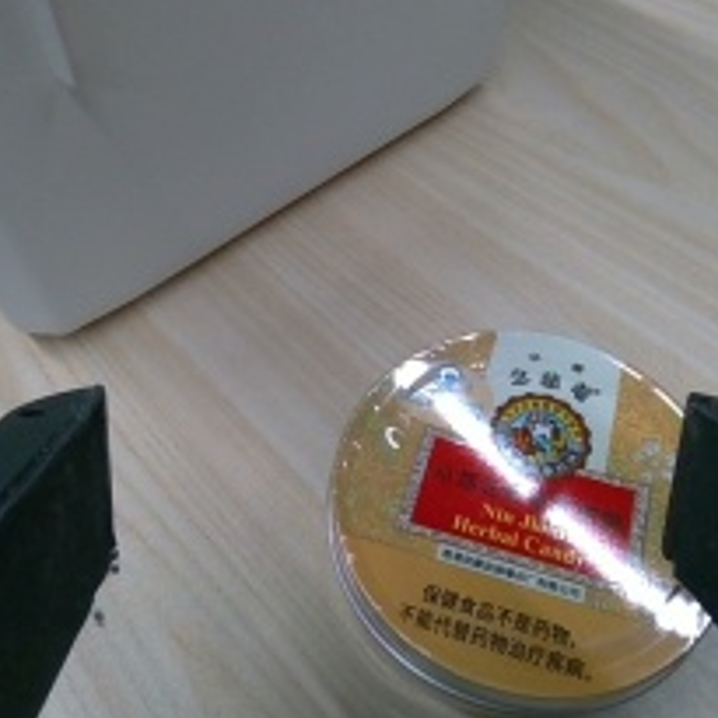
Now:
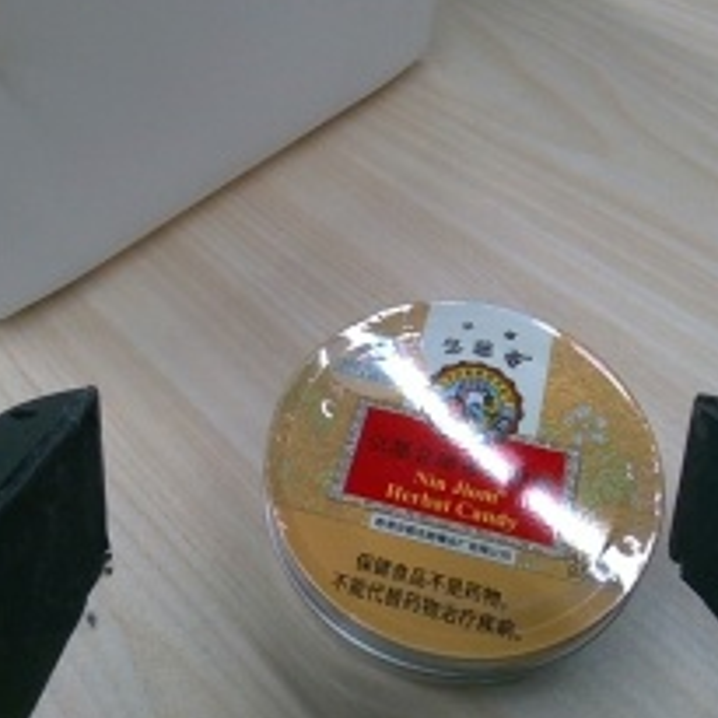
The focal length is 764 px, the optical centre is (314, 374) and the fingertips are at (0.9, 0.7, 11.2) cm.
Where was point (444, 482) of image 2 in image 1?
[511, 516]
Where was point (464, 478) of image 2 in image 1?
[530, 512]
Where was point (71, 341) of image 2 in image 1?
[133, 358]
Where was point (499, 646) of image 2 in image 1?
[567, 685]
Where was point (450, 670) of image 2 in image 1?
[513, 706]
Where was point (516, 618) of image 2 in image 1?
[585, 657]
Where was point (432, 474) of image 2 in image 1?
[499, 507]
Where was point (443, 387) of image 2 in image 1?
[509, 418]
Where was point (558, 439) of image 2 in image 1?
[627, 475]
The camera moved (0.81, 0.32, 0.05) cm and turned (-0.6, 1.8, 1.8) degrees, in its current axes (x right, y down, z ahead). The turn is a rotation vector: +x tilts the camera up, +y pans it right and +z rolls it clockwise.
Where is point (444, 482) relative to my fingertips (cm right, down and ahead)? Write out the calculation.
Same point in image 1: (511, 516)
Lens distortion: small
Without the rotation = (511, 516) rotated by (0.6, -1.8, -1.8) degrees = (489, 501)
Parallax in x = 489 - 444 = 45 px
Pixels from centre = 489 - 314 = 175 px
Depth = (focal length * move right - pixels from centre * move ahead) / parallax = (764 * 0.81 - 175 * 0.05) / 45 = (618.84 - 8.75) / 45 = 610.09 / 45 = 13.6 cm
Right of the camera = (x - centre x) * depth / focal length = (444 - 314) * 13.6 / 764 = 2.3 cm
Down from the camera = (y - centre y) * depth / focal length = (482 - 374) * 13.6 / 764 = 1.9 cm
Offset = (right, down, depth) - fingertips = (2.3, 1.9, 13.6) - (0.9, 0.7, 11.2) = (1.4, 1.2, 2.4) cm
Would closing now pinch that exact spot? no
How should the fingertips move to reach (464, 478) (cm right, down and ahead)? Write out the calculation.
Same point in image 1: (530, 512)
Lens distortion: small
Without the rotation = (530, 512) rotated by (0.6, -1.8, -1.8) degrees = (508, 496)
Parallax in x = 508 - 464 = 44 px
Pixels from centre = 508 - 314 = 194 px
Depth = (focal length * move right - pixels from centre * move ahead) / parallax = (764 * 0.81 - 194 * 0.05) / 44 = (618.84 - 9.7) / 44 = 609.14 / 44 = 13.8 cm
Right of the camera = (x - centre x) * depth / focal length = (464 - 314) * 13.8 / 764 = 2.7 cm
Down from the camera = (y - centre y) * depth / focal length = (478 - 374) * 13.8 / 764 = 1.9 cm
Offset = (right, down, depth) - fingertips = (2.7, 1.9, 13.8) - (0.9, 0.7, 11.2) = (1.8, 1.2, 2.6) cm
Would closing now pinch that exact spot? no
